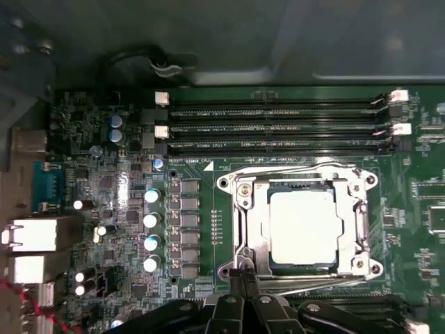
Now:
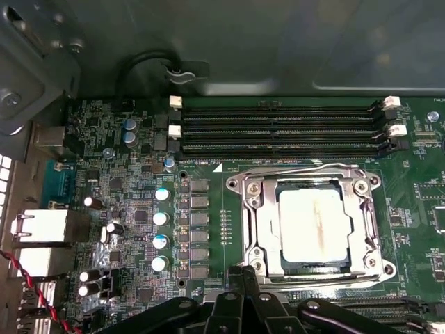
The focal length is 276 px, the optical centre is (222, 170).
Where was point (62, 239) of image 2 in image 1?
[54, 248]
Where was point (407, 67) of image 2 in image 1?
[420, 58]
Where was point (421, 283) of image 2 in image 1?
[406, 281]
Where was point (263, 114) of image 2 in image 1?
[257, 108]
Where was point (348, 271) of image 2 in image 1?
[335, 271]
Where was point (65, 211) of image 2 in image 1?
[54, 220]
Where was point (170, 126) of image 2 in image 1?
[156, 127]
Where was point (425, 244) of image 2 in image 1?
[415, 244]
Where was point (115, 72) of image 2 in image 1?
[94, 67]
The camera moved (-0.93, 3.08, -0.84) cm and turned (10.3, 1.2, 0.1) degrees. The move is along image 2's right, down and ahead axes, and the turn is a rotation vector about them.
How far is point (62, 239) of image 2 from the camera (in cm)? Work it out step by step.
In image 1: (54, 248)
Lens distortion: small
Corrected for the turn = (54, 248) rotated by (-10.3, -1.2, -0.1) degrees = (34, 307)
Parallax in y = 307 − 239 = 68 px
Pixels from centre = 307 − 170 = 137 px
Depth = (focal length × move down − pixels from centre × move ahead) / parallax = (276 × 3.08 − 137 × (-0.84)) / 68 = (850.08 − (-115.08)) / 68 = 965.16 / 68 = 14.2 cm
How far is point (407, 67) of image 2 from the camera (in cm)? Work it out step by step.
In image 1: (420, 58)
Lens distortion: small
Corrected for the turn = (420, 58) rotated by (-10.3, -1.2, -0.1) degrees = (401, 113)
Parallax in y = 113 − 67 = 46 px
Pixels from centre = 113 − 170 = -57 px
Depth = (focal length × move down − pixels from centre × move ahead) / parallax = (276 × 3.08 − (-57) × (-0.84)) / 46 = (850.08 − 47.88) / 46 = 802.2 / 46 = 17.4 cm
